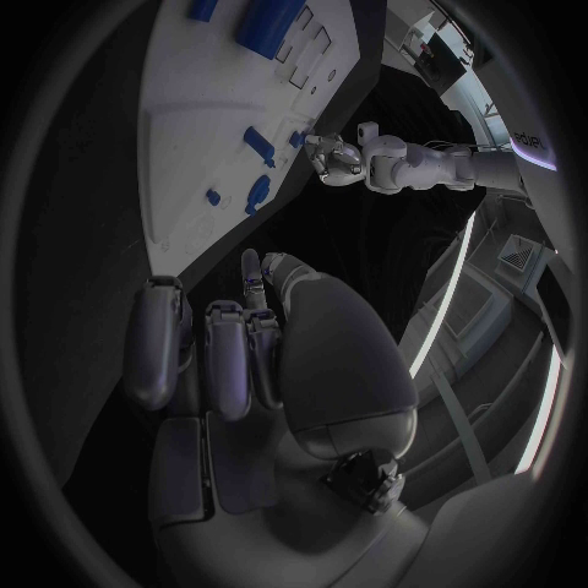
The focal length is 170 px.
Operator: Any idea how far the surface at 210,161 is from the board at 185,136 (inches)? Format: JSON
Robot: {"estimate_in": 1.8}
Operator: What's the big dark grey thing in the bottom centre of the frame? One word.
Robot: Hand
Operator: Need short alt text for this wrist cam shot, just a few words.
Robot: Robot hands near a white panel with blue parts
Operator: Give me the depth of the surface at 235,224. Give it in inches. Format: JSON
Robot: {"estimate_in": 13.7}
Operator: For the surface at 350,229 and the surface at 210,161, how much farther from the camera is the first (inches)? Format: JSON
Robot: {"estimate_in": 27.3}
Operator: Tell me the distance between the camera and the board at 185,136. Give it in inches. Format: JSON
Robot: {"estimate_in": 3.6}
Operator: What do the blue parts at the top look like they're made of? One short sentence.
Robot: They look like plastic.
